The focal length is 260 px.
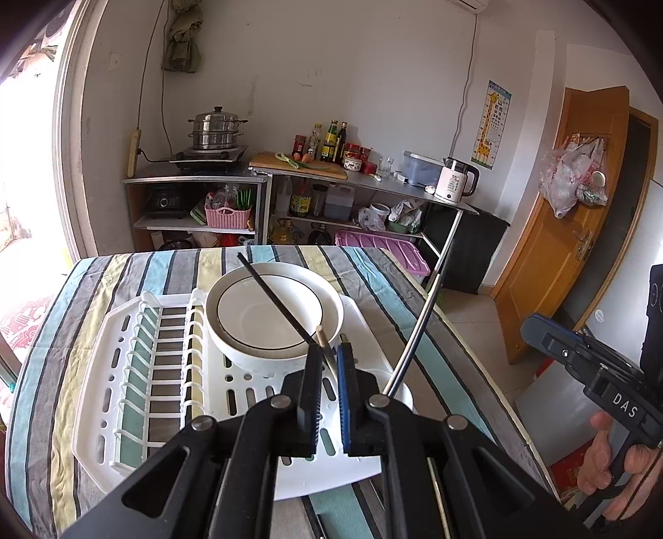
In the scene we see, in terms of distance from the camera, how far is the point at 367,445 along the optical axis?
0.216 feet

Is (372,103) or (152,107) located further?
(372,103)

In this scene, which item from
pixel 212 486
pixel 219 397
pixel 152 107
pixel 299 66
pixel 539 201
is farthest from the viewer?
pixel 539 201

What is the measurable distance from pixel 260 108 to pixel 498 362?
83.36 inches

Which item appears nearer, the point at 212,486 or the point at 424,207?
the point at 212,486

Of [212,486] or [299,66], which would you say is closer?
[212,486]

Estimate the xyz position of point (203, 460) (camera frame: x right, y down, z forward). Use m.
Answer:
(-0.034, 0.048, 0.052)

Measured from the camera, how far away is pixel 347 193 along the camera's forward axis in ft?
4.630

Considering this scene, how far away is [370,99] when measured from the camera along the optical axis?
119.9 cm

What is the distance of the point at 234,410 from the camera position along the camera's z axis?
9.41 inches

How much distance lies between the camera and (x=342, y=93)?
117.2cm

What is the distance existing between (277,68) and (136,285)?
1.408 metres

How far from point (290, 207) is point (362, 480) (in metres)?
1.425

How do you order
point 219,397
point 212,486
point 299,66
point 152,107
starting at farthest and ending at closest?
point 299,66 > point 152,107 > point 219,397 > point 212,486

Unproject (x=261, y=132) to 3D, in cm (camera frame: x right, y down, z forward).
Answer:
(-38.6, -88.9, 126.0)

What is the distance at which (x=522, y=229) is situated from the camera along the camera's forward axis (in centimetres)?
156.7

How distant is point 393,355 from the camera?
0.350 meters

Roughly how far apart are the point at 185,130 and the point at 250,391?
1.575 m

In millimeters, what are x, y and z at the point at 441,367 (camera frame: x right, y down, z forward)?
(171, 124, 342)

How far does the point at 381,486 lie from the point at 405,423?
210mm

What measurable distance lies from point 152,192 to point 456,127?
188.5 centimetres

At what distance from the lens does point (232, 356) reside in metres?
0.225

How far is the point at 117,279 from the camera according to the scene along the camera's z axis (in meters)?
0.348
